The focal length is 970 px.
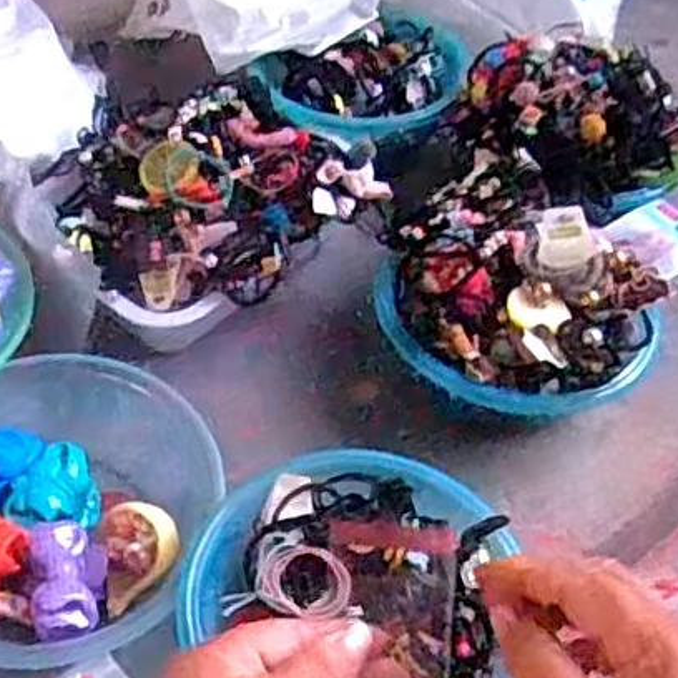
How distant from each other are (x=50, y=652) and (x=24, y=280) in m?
0.305

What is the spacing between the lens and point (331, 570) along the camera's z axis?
651 millimetres

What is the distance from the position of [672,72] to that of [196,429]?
2.948ft

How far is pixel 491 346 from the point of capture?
30.17 inches

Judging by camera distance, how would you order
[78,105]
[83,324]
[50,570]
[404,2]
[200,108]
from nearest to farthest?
[50,570] → [83,324] → [200,108] → [78,105] → [404,2]

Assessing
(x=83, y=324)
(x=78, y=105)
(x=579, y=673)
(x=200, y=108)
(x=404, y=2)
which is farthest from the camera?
(x=404, y=2)

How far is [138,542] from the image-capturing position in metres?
0.661

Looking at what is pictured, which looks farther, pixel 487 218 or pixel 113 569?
pixel 487 218

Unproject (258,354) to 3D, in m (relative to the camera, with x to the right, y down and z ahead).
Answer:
(-0.070, 0.014, 0.834)

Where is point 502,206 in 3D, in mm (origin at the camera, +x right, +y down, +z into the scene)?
(135, -110, 820)

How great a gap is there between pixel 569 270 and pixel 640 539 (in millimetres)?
218

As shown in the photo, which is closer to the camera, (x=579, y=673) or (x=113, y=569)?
(x=579, y=673)

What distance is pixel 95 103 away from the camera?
94.1 cm

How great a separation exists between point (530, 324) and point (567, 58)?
299 mm

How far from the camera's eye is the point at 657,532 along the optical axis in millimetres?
789

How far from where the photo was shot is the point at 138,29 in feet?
3.553

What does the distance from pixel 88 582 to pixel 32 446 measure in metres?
0.115

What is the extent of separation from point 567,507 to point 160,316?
13.99 inches

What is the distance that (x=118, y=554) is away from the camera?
65.9cm

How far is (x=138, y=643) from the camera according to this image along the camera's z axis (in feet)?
2.150

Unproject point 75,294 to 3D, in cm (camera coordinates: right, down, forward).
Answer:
(-21.1, -3.5, 76.1)

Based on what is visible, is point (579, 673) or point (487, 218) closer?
point (579, 673)

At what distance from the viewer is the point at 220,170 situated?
2.628ft
